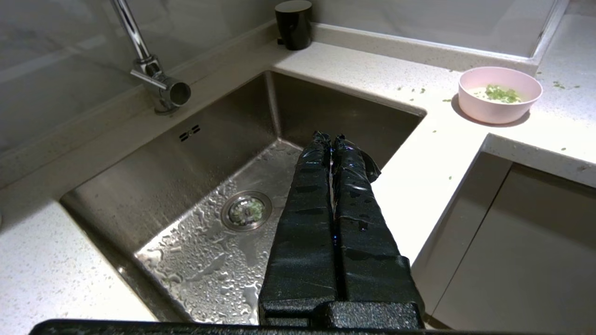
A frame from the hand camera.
Q: distance between the pink bowl at [498, 94] and the point at [580, 268]?
That's roughly 0.334 m.
Checking: how far is the pink bowl at [498, 94] from my camera right now?
0.519 m from the camera.
Roughly how far is the point at [228, 192] from the point at [275, 64] in the actual scene?
It comes to 0.329 m.
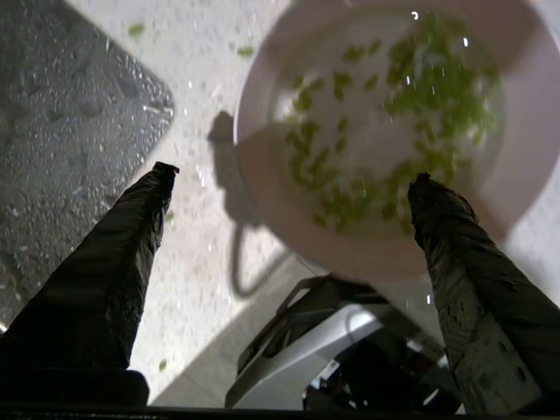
Q: distance between the point at [351, 163] and the bowl at [401, 134]?
That's roughly 0.026 m.
Checking: how far is the point at [200, 104] from my camera right now?
0.190 m from the camera.
Roughly how far is the point at [200, 104] from the point at [252, 277] in the actual scene?
It comes to 0.099 m.
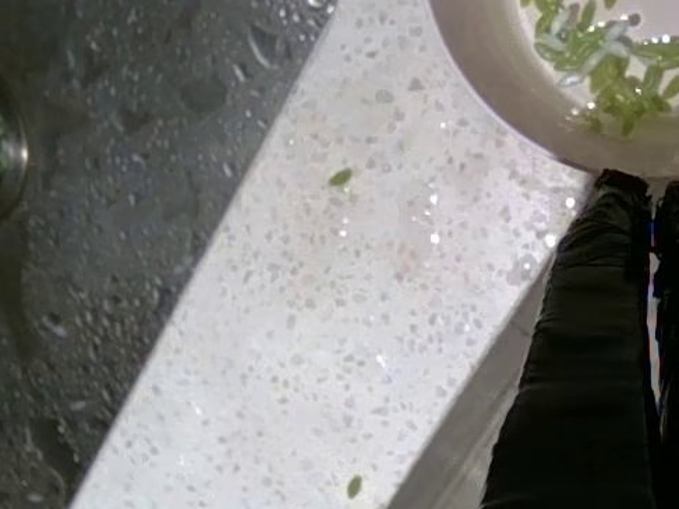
Q: distance between the point at [365, 321] and the point at [425, 289]?
That's roughly 0.023 m.
Checking: how far is the point at [425, 289] from my camera right now?
0.291 m from the camera.
Roughly how far is the point at [177, 207] from the point at [140, 299] in the actual scene?
It comes to 0.067 m.
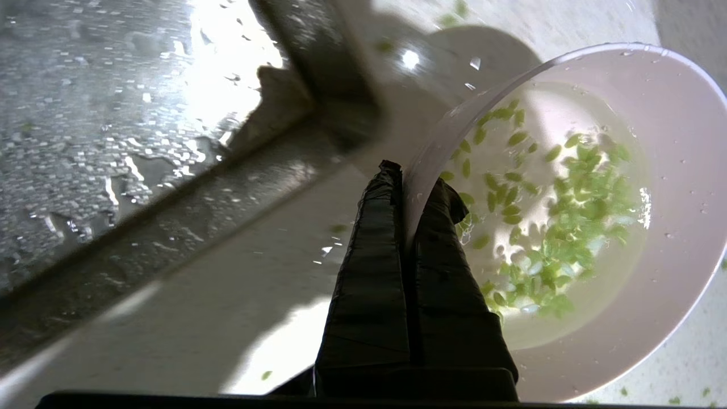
Q: distance between the point at [383, 55] and the point at [312, 115]?
That's roughly 0.052 m.
Checking: how far is the point at [331, 149] from my camera right now?
0.216 m from the camera.
Roughly how far is the point at [275, 312] from the point at [495, 78] in the actual scene?
It comes to 0.200 m.
